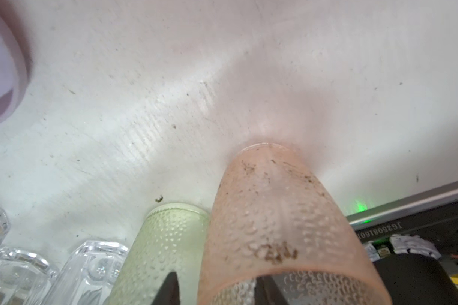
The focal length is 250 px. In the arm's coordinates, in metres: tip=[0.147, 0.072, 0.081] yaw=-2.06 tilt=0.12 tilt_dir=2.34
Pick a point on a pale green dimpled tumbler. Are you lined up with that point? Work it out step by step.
Pale green dimpled tumbler: pixel (166, 249)
Where the gripper would land: (223, 157)
Error right in the image ≈ -0.033 m
Error up in the image ≈ -0.037 m
Image right, in the arm's axes = (cos(yaw), sin(yaw)) = (cos(-2.06), sin(-2.06)) = (-0.470, -0.883)
Image up, in the arm's axes = (-sin(yaw), cos(yaw)) = (0.883, -0.470)
Move = error right × image right + error up × image up = -0.033 × (-0.470, -0.883) + (-0.037) × (0.883, -0.470) = (-0.017, 0.047) m
Target = tip + move = (0.147, 0.072) + (-0.017, 0.047) = (0.130, 0.119) m
Distance to move = √((-0.017)² + 0.047²) = 0.050 m
Lined up (within 0.02 m)? 0.050 ≥ 0.02, so no
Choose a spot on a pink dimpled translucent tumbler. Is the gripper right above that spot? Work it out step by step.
Pink dimpled translucent tumbler: pixel (281, 232)
Where the gripper would land: (223, 157)
Error right in the image ≈ 0.023 m
Error up in the image ≈ 0.018 m, ignoring height (the point only appears below the landing spot because of the viewpoint)
Image right, in the arm's axes = (cos(yaw), sin(yaw)) = (cos(-2.06), sin(-2.06)) = (-0.470, -0.883)
Image up, in the arm's axes = (-sin(yaw), cos(yaw)) = (0.883, -0.470)
Move = error right × image right + error up × image up = 0.023 × (-0.470, -0.883) + 0.018 × (0.883, -0.470) = (0.005, -0.029) m
Target = tip + move = (0.147, 0.072) + (0.005, -0.029) = (0.152, 0.043) m
Distance to move = √(0.005² + (-0.029)²) = 0.029 m
Lined up (within 0.02 m)? 0.029 ≥ 0.02, so no
